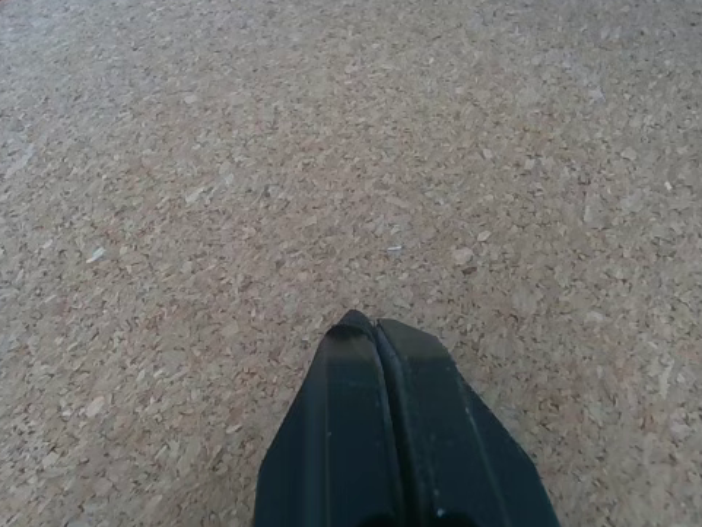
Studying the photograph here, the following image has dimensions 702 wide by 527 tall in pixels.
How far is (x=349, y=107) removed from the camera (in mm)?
149

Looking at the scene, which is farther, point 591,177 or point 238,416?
point 591,177

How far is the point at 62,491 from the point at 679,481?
0.102 meters

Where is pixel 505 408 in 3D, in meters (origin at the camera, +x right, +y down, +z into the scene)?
(0.027, 0.025, 0.101)

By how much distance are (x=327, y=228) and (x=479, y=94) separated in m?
0.057

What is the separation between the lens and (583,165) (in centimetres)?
13.4

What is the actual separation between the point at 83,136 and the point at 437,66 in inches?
3.72

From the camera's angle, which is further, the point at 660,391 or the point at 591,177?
the point at 591,177

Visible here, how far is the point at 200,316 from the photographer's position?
0.113 meters

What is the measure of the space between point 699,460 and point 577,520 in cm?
2.4

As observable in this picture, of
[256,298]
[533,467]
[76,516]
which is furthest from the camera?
[256,298]

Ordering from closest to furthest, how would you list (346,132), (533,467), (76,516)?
(533,467)
(76,516)
(346,132)

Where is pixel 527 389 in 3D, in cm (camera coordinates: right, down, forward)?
(3.1, 2.2, 10.2)

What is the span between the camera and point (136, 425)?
0.100m

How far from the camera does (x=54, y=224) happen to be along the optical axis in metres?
0.130

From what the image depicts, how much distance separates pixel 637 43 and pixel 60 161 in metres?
0.154

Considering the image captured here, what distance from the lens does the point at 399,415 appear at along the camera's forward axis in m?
0.070

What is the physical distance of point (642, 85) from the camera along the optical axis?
149 millimetres

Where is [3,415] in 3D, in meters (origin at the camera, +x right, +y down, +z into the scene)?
(-0.064, 0.028, 0.102)

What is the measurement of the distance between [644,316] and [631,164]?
40 millimetres

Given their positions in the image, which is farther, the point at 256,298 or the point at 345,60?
the point at 345,60

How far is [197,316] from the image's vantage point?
113mm

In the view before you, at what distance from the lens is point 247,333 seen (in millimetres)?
110
